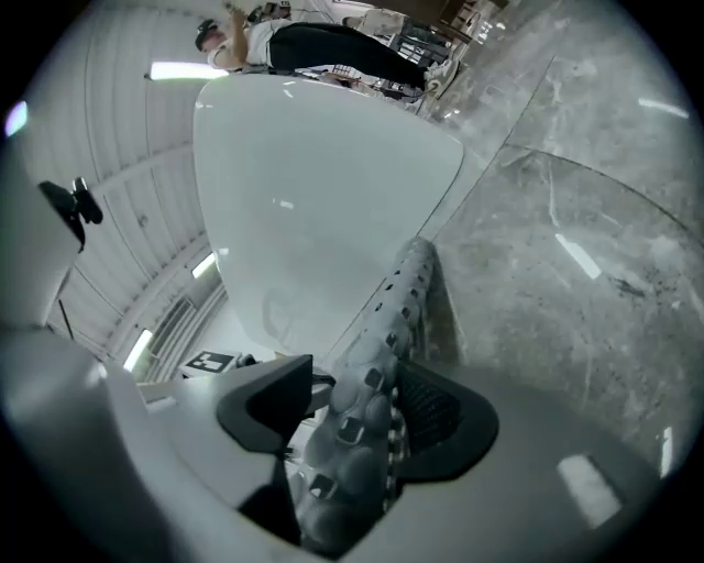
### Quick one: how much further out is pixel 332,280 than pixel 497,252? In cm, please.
35.4 centimetres.

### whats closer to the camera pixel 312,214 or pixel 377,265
Pixel 312,214.

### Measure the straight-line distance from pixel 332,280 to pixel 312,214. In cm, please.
20.0 centimetres.

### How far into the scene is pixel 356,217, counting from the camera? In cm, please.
33.5 centimetres.

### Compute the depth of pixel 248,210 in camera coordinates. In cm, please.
36.0 centimetres.

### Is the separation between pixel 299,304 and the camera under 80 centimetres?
Yes.

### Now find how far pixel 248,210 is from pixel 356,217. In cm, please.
27.9 centimetres.

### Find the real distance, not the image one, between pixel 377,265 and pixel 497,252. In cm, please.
29.5 centimetres.

